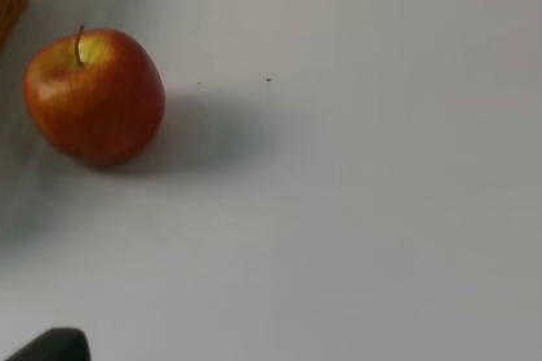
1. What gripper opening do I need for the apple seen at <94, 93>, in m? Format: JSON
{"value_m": 0.078}
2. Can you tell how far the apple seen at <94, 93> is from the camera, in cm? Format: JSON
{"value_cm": 47.0}
